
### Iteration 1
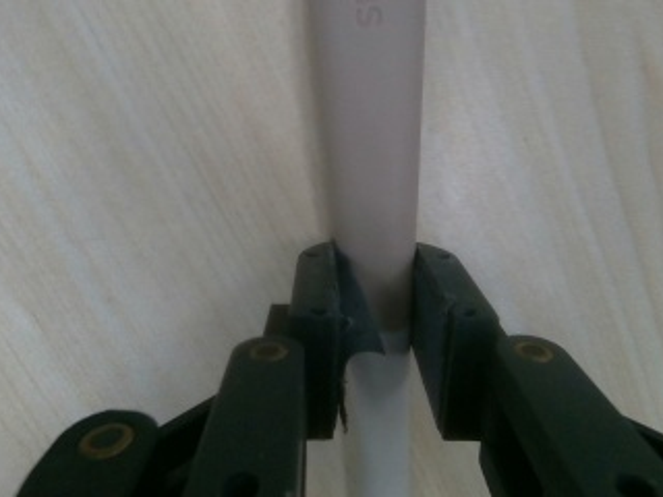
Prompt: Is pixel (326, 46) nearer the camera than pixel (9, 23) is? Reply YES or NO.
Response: YES


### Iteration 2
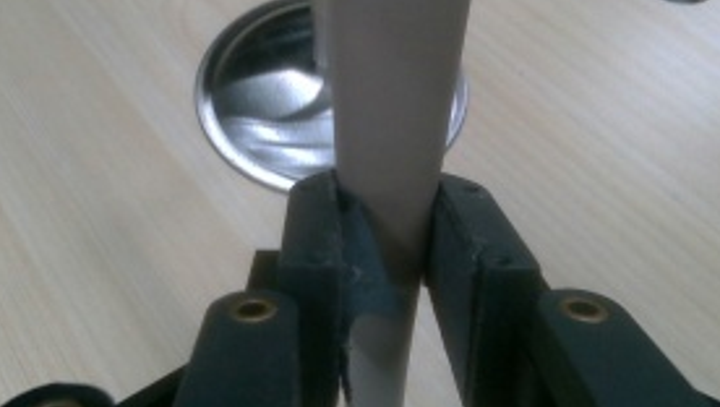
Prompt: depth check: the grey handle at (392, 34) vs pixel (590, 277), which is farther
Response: pixel (590, 277)

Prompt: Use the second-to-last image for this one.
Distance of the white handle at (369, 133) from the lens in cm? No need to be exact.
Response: approx. 8 cm

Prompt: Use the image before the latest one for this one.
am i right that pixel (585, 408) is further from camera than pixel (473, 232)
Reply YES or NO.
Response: NO

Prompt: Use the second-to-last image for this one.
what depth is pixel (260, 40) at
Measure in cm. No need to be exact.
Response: approx. 10 cm

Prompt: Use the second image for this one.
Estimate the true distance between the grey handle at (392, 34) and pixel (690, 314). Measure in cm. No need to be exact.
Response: approx. 25 cm

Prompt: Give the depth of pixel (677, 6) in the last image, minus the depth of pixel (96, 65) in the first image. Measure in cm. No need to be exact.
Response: 26 cm

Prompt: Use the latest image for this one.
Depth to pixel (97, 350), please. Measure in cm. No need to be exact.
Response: approx. 24 cm

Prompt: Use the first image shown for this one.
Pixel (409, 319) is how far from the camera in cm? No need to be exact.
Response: approx. 9 cm

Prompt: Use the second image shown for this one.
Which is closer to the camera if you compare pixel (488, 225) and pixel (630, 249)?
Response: pixel (488, 225)

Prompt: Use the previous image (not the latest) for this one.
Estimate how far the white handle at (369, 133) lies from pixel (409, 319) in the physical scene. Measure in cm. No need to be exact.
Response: approx. 4 cm

